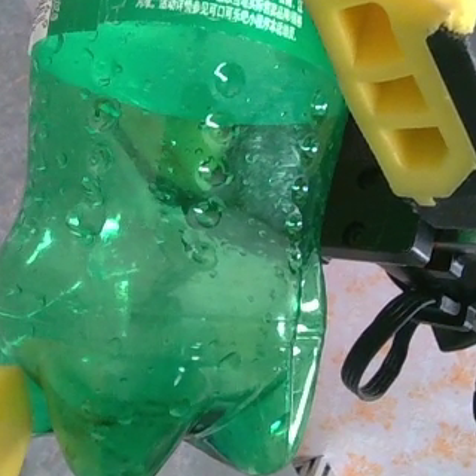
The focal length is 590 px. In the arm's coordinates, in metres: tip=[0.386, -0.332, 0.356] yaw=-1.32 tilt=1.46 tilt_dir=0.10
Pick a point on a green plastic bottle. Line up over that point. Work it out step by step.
Green plastic bottle: pixel (176, 259)
Spot straight below the gripper: (250, 387)
Gap right in the picture ≈ -0.024 m
Gap up in the picture ≈ 0.007 m
Picture right, in the arm's axes = (cos(yaw), sin(yaw)) = (cos(-1.32), sin(-1.32)) = (0.248, -0.969)
Picture up, in the arm's axes = (-sin(yaw), cos(yaw)) = (0.969, 0.248)
Move = gap right * picture right + gap up * picture up = -0.024 * (0.248, -0.969) + 0.007 * (0.969, 0.248) = (0.001, 0.025) m
Target = tip + move = (0.386, -0.332) + (0.001, 0.025) = (0.387, -0.307) m
Length of the move = sqrt(0.001^2 + 0.025^2) = 0.025 m
Lined up before moving (within 0.02 m)? 0.025 >= 0.02, so no
